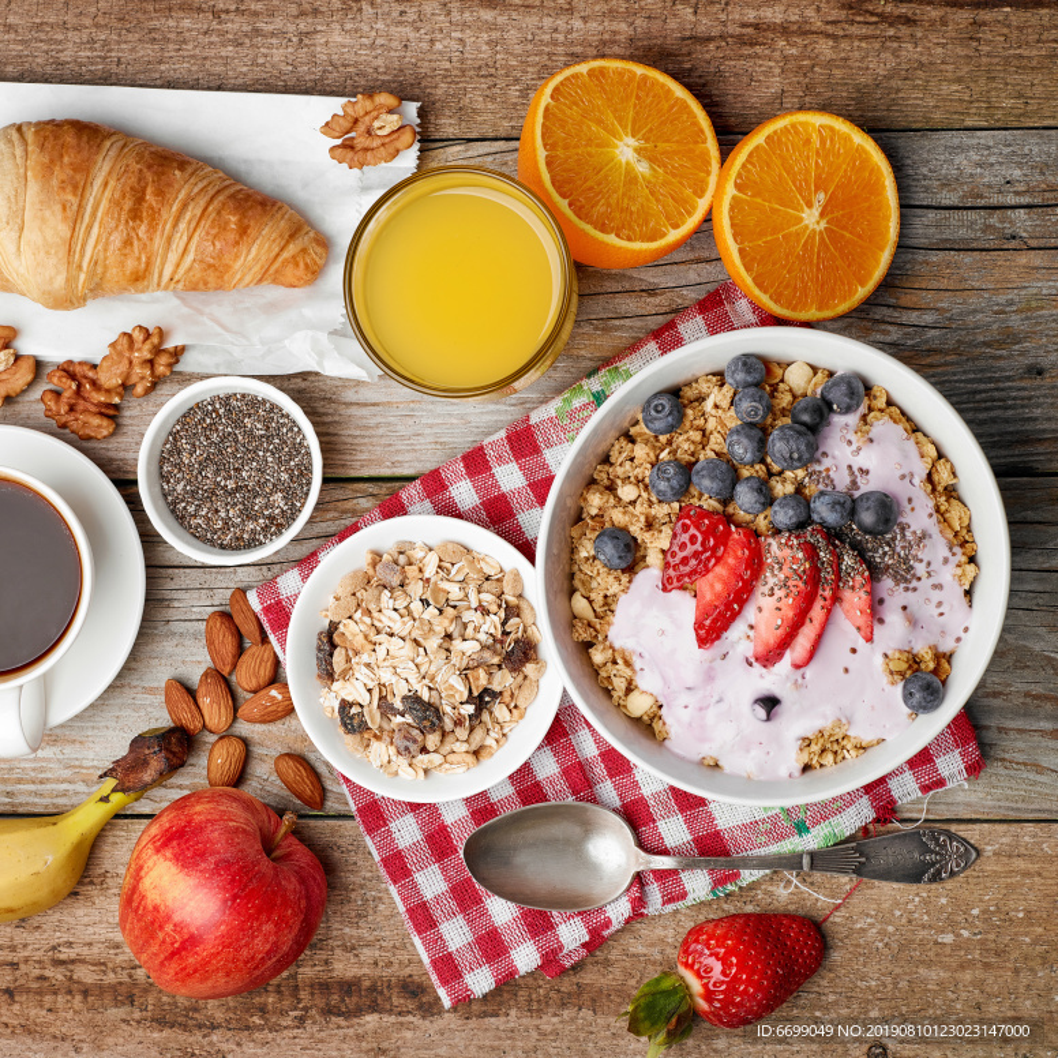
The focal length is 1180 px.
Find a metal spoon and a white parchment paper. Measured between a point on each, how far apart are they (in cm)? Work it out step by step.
Metal spoon: at (612, 856), depth ≈ 44.1 cm
White parchment paper: at (164, 120), depth ≈ 45.4 cm
Difference in the image plane ≈ 32.7 cm
Depth difference = 45.4 - 44.1 = 1.3 cm
Straight-line distance = √(difference in the image plane² + depth difference²) = √(32.7² + 1.3²) = 32.7 cm
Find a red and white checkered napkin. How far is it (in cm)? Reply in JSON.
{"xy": [570, 746], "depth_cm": 45.0}
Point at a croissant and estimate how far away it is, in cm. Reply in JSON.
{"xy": [75, 221], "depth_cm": 42.8}
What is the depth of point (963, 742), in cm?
43.7
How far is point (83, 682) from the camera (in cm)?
44.7
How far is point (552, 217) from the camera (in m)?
0.403
